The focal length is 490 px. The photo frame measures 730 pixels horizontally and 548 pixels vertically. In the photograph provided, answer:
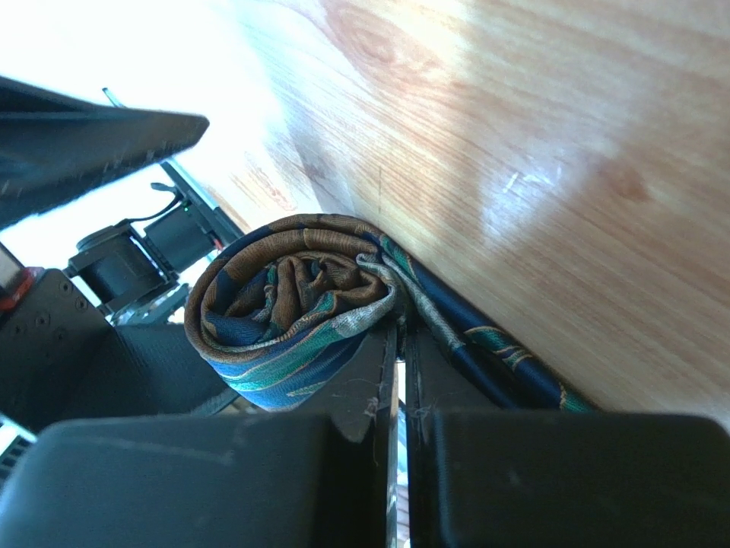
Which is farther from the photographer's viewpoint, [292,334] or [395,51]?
[292,334]

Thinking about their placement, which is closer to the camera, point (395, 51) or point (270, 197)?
point (395, 51)

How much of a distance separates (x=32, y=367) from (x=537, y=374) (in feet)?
0.55

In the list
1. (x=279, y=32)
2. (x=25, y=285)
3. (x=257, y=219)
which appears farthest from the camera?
(x=257, y=219)

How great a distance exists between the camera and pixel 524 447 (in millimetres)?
32

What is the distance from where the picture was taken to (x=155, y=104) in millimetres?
365

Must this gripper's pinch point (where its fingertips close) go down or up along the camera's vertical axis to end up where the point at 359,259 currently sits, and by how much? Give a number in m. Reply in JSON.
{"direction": "up", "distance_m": 0.021}

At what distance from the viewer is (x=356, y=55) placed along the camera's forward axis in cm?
8.8

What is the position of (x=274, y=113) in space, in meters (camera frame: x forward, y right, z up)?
(0.149, -0.027, 0.048)

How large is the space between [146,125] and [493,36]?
0.300 feet

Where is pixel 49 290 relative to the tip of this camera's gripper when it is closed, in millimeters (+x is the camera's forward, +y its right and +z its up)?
(35, -124, 11)

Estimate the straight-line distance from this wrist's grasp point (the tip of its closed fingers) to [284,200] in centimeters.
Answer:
9.7

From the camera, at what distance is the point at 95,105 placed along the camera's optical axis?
0.410 feet

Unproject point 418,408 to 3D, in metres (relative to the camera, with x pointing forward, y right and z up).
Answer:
(0.080, 0.009, -0.022)

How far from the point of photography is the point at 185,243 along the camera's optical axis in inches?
21.13

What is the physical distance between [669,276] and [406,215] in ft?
0.22

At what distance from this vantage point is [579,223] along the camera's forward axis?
6.6cm

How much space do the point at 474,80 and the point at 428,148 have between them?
0.073ft

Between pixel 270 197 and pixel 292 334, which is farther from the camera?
pixel 270 197

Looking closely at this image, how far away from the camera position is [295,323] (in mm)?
133

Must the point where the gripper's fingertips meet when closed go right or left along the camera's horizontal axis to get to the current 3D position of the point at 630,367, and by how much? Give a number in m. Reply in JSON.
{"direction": "right", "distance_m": 0.032}

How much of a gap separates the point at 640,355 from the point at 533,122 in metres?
0.04

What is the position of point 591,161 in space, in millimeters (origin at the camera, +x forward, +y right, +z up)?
(57, 28, 14)

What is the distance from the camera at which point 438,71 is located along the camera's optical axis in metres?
0.07

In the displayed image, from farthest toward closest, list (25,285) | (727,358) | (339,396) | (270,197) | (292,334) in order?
(270,197) → (25,285) → (292,334) → (339,396) → (727,358)

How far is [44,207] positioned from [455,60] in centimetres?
9.4

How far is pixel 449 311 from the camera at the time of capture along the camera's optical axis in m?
0.12
